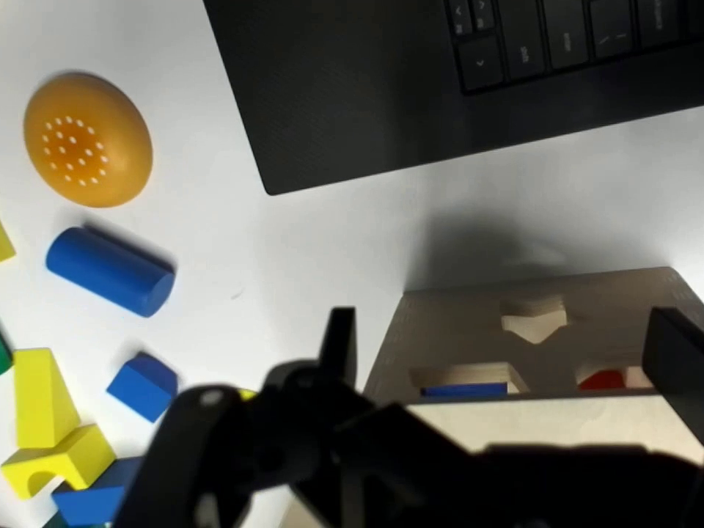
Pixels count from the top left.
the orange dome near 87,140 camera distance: 29 cm
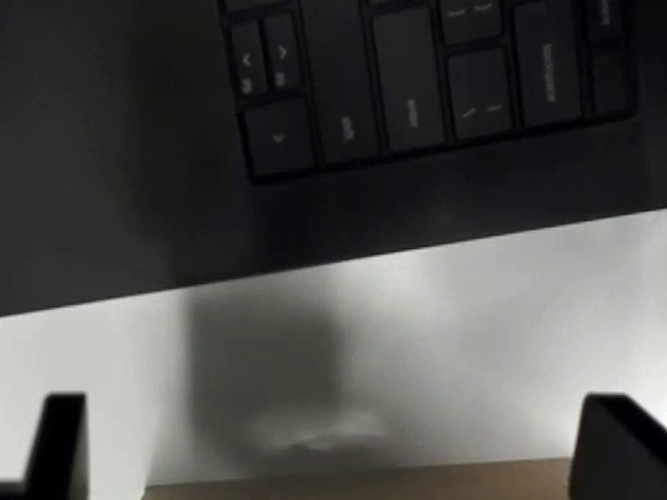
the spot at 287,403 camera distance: 29 cm
